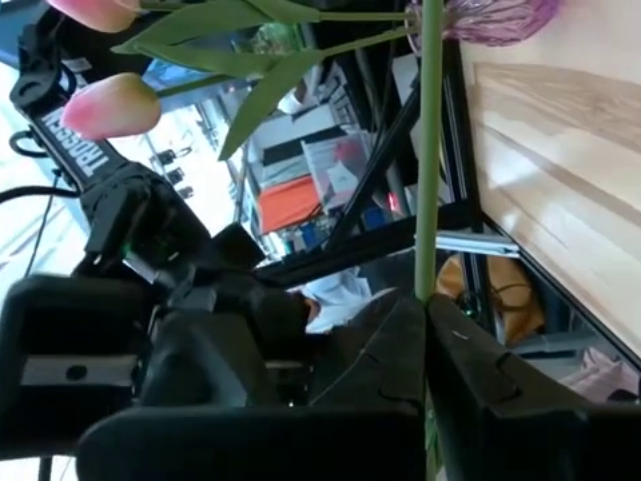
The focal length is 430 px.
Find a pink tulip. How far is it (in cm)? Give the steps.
Location: (114, 108)
Opposite edges: (106, 80), (114, 136)
Span in pixels = sqrt((114 - 106)^2 + (136 - 80)^2) = 57 px
Real span ≈ 2.8 cm
Distance = focal length * real span / span in pixels = 430 * 2.8 / 57 = 21.1 cm
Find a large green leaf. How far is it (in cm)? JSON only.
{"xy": [291, 67], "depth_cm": 26.6}
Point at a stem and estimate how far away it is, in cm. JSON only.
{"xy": [432, 111], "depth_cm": 10.9}
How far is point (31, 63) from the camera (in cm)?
35.9
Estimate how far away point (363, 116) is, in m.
0.841
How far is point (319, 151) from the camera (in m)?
1.048
